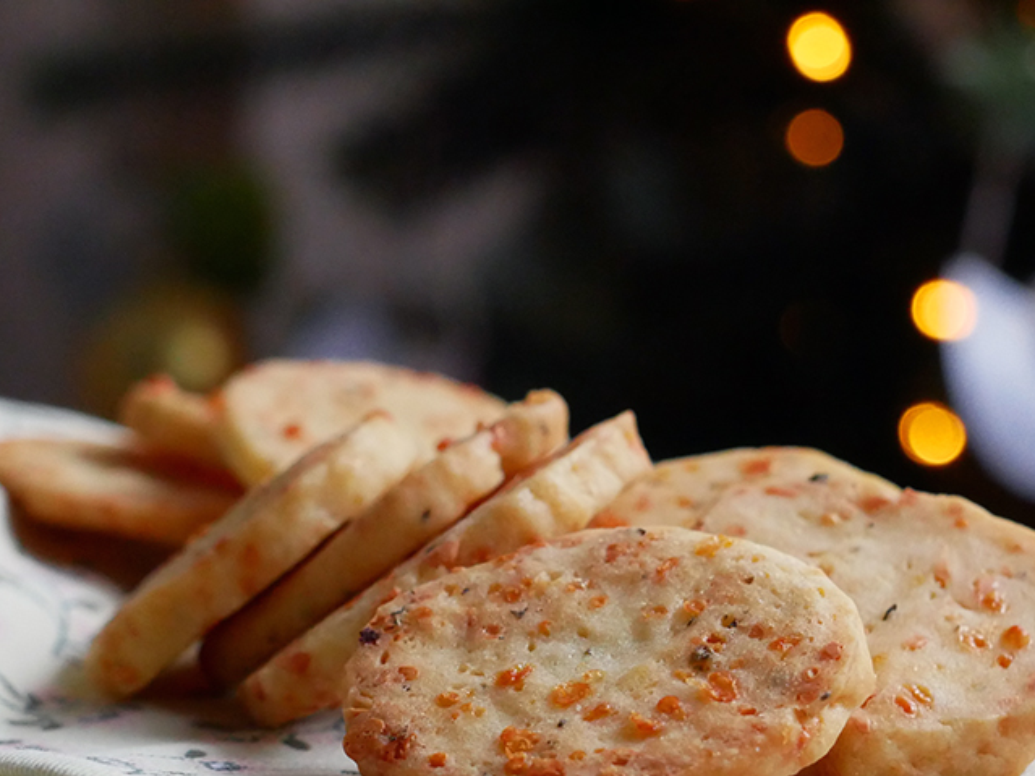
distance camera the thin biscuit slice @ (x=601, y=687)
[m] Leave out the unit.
0.270
